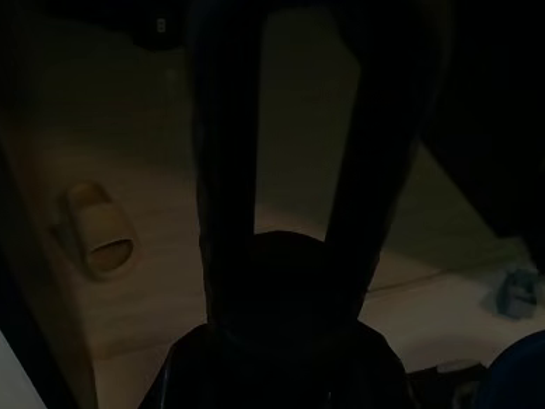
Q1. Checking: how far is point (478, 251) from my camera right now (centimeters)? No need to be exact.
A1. Around 95 cm.

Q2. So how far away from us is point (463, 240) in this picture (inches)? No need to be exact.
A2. Around 38 in.

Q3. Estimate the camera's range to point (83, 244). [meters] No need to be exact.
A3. Approximately 0.90 m.

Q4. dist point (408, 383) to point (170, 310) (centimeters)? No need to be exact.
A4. Somewhere around 81 cm.

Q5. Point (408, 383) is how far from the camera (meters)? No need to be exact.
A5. I'd say 0.08 m.

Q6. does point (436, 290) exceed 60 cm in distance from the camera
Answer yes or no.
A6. yes

